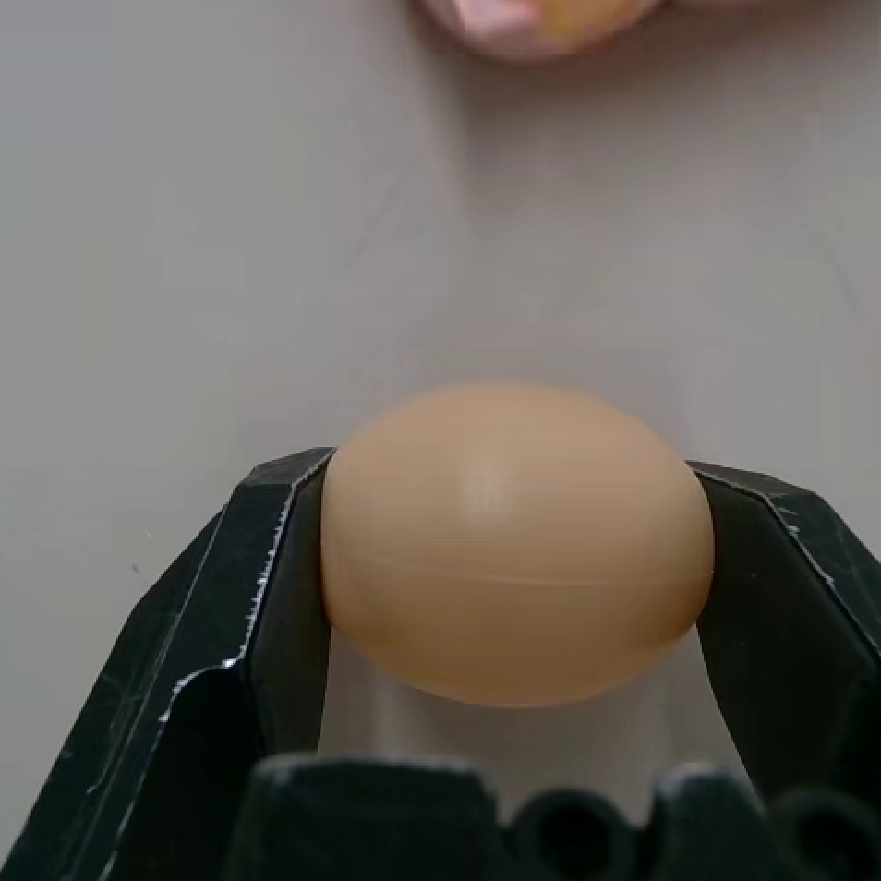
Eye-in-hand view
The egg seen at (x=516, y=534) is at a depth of 7.4 centimetres.
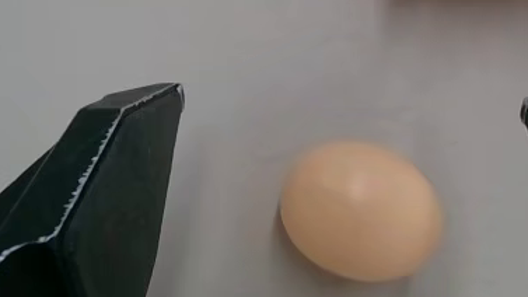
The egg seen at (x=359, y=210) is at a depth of 13.6 centimetres.
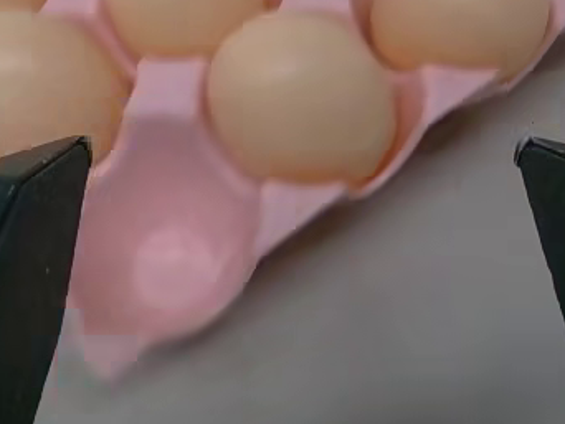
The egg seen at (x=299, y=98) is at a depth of 13.3 centimetres.
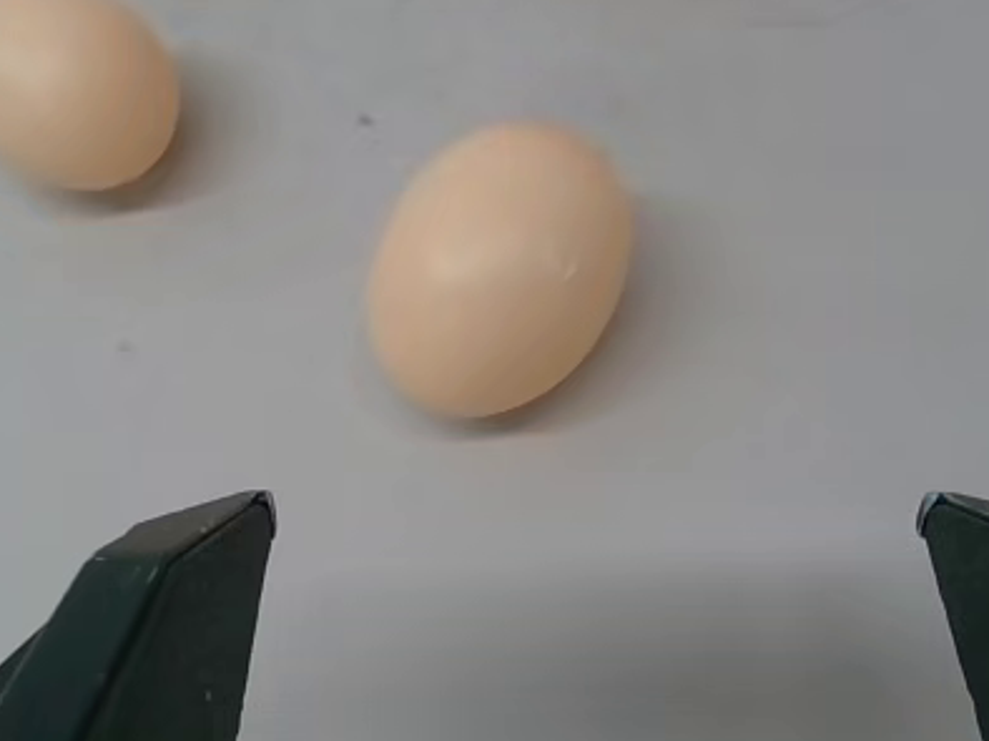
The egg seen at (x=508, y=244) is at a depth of 14.0 centimetres.
